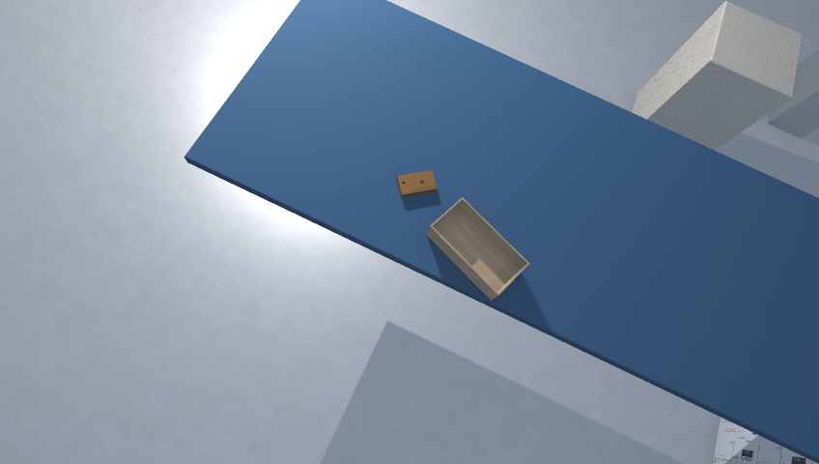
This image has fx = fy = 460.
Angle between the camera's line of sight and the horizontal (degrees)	69
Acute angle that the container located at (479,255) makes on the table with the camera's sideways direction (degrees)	46
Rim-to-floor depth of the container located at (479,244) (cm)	4.9
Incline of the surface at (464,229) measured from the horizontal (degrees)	0
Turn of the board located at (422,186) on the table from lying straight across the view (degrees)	14
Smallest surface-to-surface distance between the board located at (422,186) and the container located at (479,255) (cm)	5.5
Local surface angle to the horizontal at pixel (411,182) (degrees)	0
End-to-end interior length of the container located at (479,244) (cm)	18.7
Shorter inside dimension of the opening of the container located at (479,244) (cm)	9.1
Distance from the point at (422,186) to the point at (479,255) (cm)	19.3
